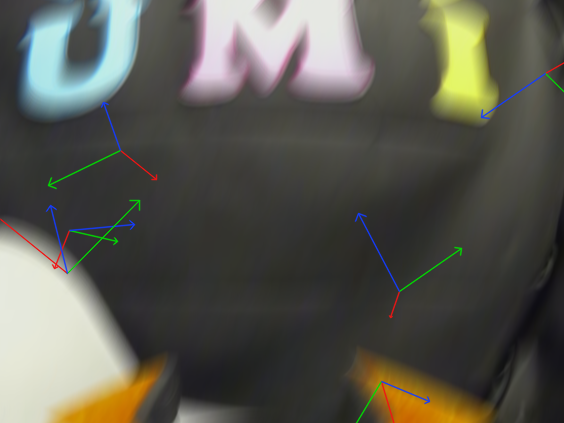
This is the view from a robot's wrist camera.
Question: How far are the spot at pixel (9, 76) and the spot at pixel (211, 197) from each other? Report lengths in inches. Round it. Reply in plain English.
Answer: About 25 inches apart.

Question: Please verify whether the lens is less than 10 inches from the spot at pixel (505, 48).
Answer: No.

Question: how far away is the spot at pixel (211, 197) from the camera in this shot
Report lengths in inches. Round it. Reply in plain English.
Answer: 25 inches, roughly.

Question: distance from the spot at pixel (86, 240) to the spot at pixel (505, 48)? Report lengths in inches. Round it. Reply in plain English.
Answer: That's roughly 44 inches.

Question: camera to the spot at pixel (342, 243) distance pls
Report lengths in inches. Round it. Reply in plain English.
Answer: Roughly 27 inches from the viewpoint.

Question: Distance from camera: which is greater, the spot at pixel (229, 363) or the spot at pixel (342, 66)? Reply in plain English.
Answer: It's the spot at pixel (229, 363).

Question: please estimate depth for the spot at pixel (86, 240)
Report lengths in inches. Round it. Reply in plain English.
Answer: The camera is 25 inches from the spot at pixel (86, 240).

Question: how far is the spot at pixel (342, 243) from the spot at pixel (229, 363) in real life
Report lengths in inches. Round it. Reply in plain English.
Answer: 17 inches or so.

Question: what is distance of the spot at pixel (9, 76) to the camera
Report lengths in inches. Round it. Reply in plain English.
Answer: That's 21 inches.

